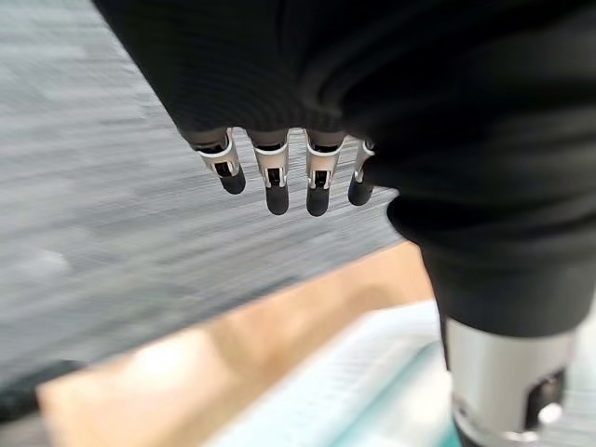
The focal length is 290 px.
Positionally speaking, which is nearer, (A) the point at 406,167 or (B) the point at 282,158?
(A) the point at 406,167

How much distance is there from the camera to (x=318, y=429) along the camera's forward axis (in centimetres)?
14.7

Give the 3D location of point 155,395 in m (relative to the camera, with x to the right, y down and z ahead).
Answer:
(-0.092, 0.096, 0.181)

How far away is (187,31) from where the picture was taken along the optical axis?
58mm

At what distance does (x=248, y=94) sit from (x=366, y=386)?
0.516 ft

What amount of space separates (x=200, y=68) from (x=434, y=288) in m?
0.077

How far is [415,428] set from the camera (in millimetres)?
138

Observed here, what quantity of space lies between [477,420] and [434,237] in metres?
0.060

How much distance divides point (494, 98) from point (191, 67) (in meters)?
0.061

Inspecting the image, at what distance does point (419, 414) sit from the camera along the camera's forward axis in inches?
5.61

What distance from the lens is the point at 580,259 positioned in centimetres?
5.2

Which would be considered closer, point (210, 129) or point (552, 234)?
point (552, 234)

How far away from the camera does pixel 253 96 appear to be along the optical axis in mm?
70

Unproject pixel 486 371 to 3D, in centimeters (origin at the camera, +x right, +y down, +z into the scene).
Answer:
(4.5, 3.2, 7.2)

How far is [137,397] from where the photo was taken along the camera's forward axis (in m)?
0.176

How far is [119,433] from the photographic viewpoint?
16.7 cm

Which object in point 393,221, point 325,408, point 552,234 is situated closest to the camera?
point 552,234
